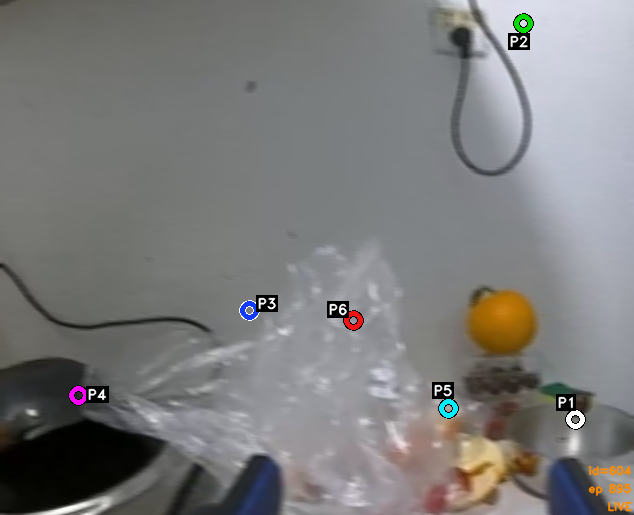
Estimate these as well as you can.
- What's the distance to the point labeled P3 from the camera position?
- 0.691 metres
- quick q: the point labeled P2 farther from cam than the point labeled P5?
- yes
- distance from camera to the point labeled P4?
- 0.466 metres
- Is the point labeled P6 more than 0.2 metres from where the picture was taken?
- yes
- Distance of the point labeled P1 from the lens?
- 0.427 metres
